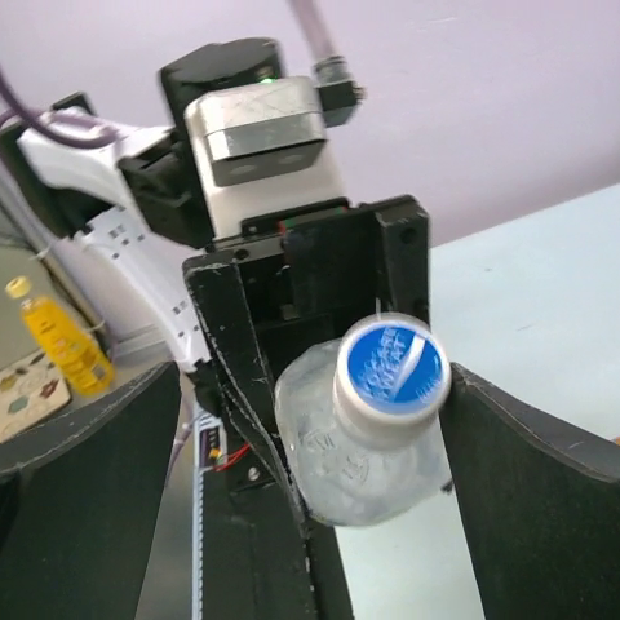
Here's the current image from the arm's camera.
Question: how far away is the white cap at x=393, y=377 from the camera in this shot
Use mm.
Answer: Approximately 141 millimetres.

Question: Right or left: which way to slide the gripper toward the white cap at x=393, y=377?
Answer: Right.

